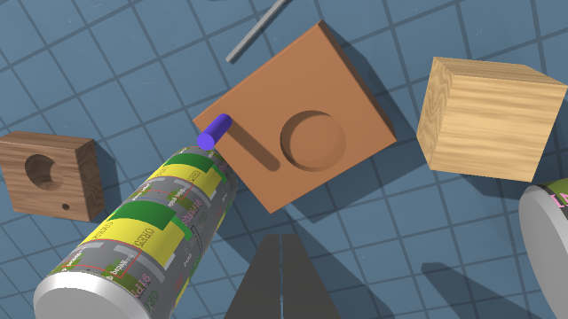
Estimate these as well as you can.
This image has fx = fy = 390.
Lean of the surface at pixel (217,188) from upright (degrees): 0°
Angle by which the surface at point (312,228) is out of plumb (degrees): 90°
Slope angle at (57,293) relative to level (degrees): 1°
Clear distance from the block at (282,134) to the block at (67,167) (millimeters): 93 mm
